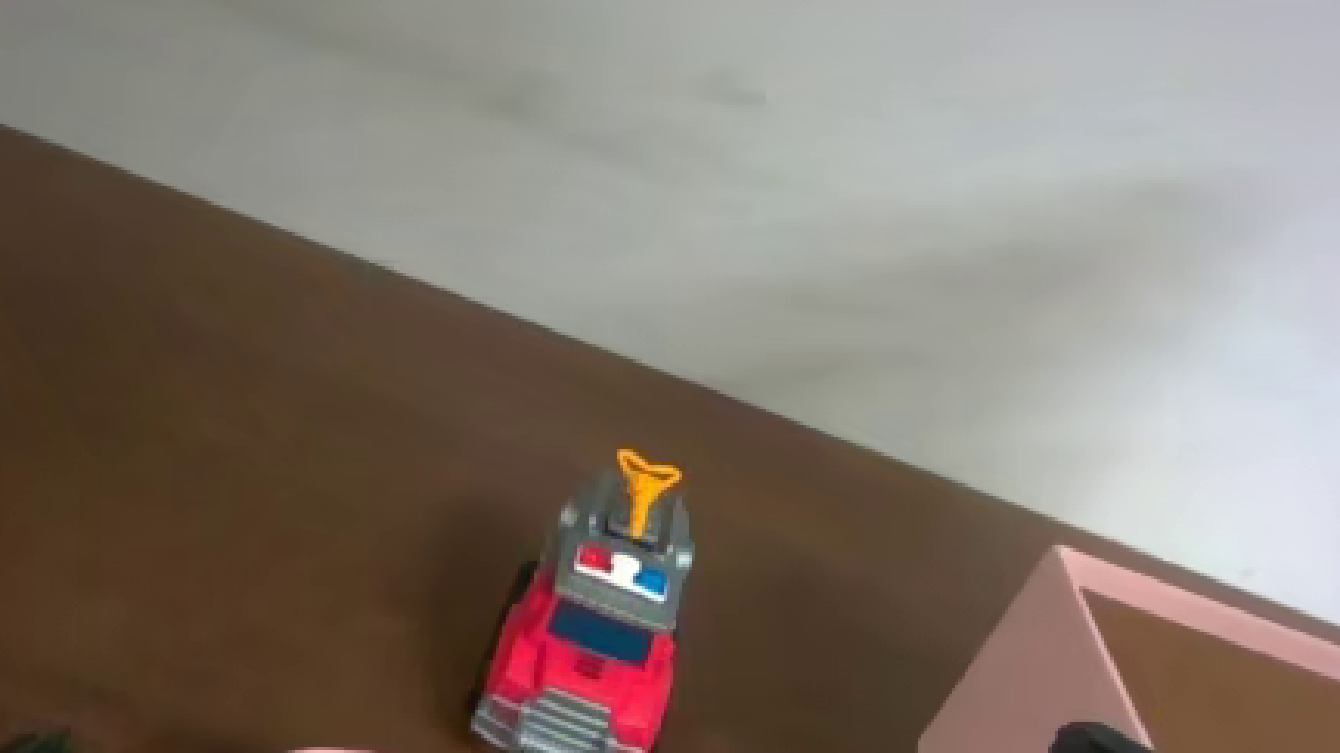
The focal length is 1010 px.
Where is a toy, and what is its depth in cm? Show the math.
Location: (584, 658)
Edge pixels: (520, 584), (675, 639)
Apparent size = sqrt((675 - 520)**2 + (639 - 584)**2) = 164 px
Physical size ~ 5.3 cm
Distance from the camera = focal length * physical size / apparent size = 1010 * 5.3 / 164 = 32.6 cm
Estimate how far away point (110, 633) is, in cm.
32.1
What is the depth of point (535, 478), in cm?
48.2
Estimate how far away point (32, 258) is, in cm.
51.6
